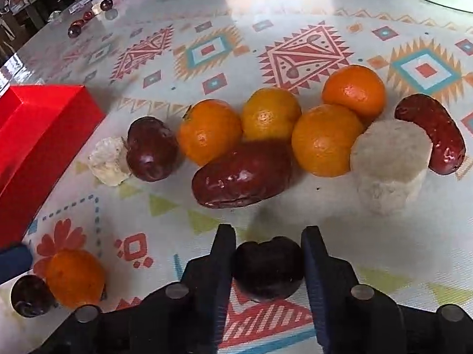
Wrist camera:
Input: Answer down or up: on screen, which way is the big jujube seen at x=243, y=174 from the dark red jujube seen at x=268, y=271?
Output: up
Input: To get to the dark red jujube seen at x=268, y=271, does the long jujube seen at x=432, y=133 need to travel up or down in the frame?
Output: down
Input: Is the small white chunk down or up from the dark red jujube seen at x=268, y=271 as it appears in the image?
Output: up
